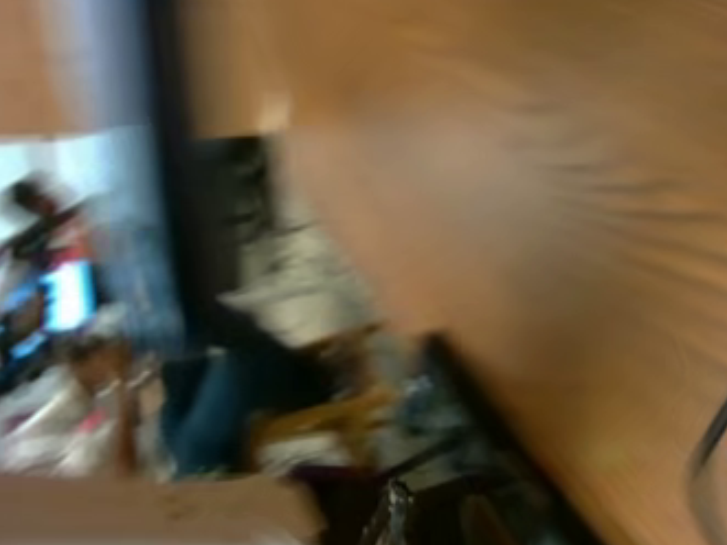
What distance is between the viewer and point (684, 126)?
0.294 m

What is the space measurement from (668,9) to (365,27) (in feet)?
1.084

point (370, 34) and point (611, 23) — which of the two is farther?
point (370, 34)

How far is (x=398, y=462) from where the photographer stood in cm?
56.5

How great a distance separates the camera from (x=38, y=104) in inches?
30.78

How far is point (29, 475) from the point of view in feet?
1.020

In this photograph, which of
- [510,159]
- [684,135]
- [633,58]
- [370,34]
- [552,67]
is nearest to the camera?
[684,135]

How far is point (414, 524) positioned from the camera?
3.23 inches

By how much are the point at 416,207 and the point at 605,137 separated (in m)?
0.219

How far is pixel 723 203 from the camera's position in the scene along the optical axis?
281 millimetres

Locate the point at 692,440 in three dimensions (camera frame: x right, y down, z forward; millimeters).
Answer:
(154, 78, 315)

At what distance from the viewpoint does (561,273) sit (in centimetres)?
39.0

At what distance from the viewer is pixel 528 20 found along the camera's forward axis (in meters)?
0.386

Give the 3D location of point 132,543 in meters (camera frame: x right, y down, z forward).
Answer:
(-0.091, 0.108, 0.297)

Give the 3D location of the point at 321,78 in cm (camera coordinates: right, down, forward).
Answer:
(-3.7, -18.6, 69.2)

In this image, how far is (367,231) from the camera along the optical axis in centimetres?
64.0

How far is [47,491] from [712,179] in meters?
0.303

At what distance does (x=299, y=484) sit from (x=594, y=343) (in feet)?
0.560

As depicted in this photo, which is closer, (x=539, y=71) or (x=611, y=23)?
(x=611, y=23)

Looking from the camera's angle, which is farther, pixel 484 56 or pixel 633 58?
pixel 484 56

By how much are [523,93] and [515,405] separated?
0.197 m

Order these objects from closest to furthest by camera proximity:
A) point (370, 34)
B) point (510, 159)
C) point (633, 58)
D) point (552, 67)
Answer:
point (633, 58) → point (552, 67) → point (510, 159) → point (370, 34)

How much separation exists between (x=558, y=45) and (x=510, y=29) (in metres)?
0.046
